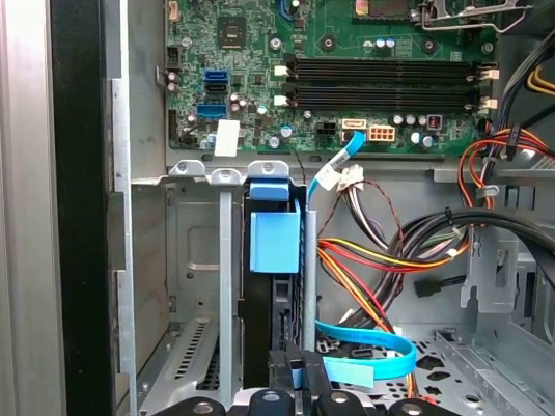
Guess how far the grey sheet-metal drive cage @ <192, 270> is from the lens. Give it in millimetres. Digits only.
331
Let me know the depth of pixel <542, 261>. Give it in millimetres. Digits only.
231
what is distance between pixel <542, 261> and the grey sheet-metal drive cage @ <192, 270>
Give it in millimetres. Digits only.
240
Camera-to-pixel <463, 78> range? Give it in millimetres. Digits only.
302
